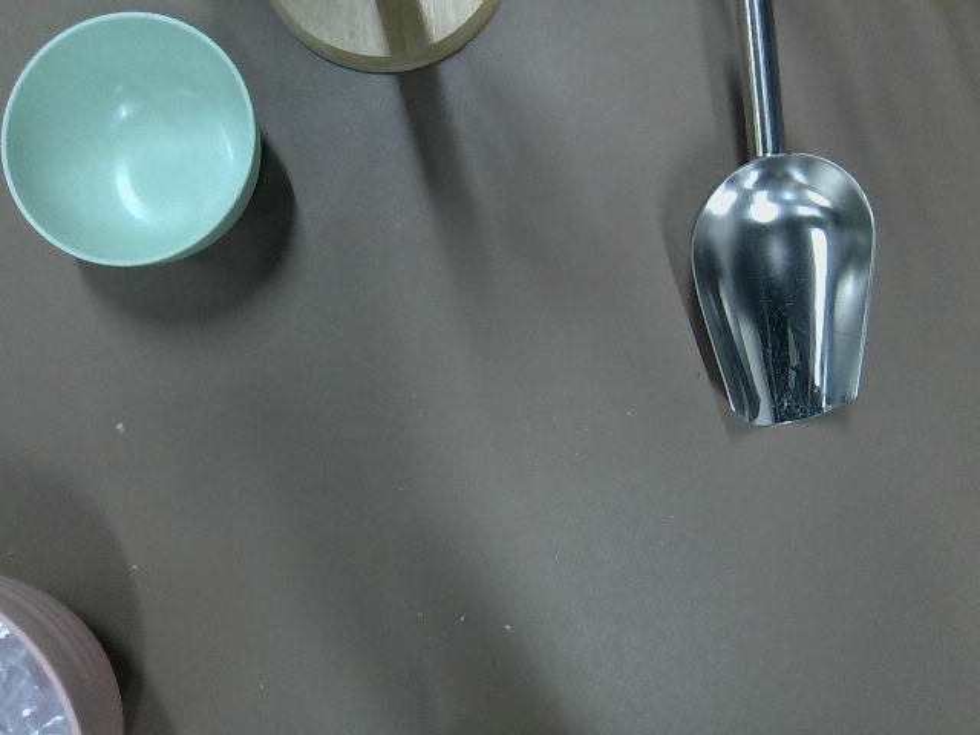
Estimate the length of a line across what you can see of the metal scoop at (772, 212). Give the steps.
Real size ~ 8.7 cm
Edge pixels: (702, 212), (870, 212)
Size in pixels = 870 - 702 = 168 px
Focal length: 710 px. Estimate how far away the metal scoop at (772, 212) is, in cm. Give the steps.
Distance = focal length * real size / size in pixels = 710 * 8.7 / 168 = 36.8 cm
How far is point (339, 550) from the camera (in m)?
0.411
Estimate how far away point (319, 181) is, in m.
0.419
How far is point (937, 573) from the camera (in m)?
0.401
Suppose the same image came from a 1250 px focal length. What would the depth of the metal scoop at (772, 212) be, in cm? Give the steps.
Distance = focal length * real size / size in pixels = 1250 * 8.7 / 168 = 64.7 cm
